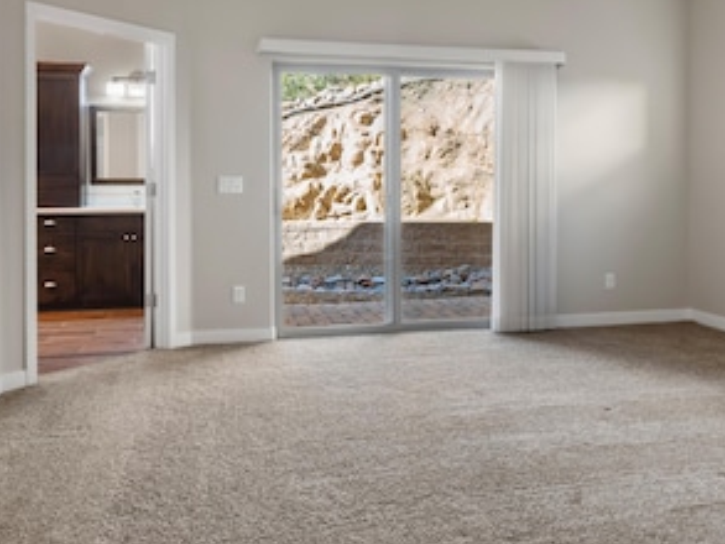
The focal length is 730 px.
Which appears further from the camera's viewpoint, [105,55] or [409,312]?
[105,55]

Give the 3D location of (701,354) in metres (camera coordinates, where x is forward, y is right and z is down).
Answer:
(4.81, 2.21, 0.52)

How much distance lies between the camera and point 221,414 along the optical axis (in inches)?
146

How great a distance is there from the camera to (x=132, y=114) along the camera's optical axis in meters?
7.07

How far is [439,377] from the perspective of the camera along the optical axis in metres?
4.36

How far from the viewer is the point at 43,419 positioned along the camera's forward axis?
3.64 meters

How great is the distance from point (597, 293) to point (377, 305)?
176 centimetres

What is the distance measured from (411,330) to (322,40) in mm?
2249

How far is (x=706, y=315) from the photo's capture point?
5.79 meters

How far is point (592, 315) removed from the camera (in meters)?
5.80

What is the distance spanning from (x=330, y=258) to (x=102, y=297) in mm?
2412

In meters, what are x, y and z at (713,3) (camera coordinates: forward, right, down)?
(5.38, 2.73, -2.09)

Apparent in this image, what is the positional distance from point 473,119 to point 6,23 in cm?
327

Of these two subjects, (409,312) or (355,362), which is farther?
(409,312)

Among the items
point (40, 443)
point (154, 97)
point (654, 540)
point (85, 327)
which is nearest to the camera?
point (654, 540)

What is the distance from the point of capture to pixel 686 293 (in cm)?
597

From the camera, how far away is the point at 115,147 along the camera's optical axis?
7.08 metres

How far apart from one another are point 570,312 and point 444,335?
1083mm

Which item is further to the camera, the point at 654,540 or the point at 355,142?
the point at 355,142

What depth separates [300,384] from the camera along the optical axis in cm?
423

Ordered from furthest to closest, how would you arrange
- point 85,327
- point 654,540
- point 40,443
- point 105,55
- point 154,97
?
point 105,55
point 85,327
point 154,97
point 40,443
point 654,540

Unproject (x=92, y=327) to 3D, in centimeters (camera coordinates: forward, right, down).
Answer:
(583, -209, 40)

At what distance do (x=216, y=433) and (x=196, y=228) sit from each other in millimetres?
1975
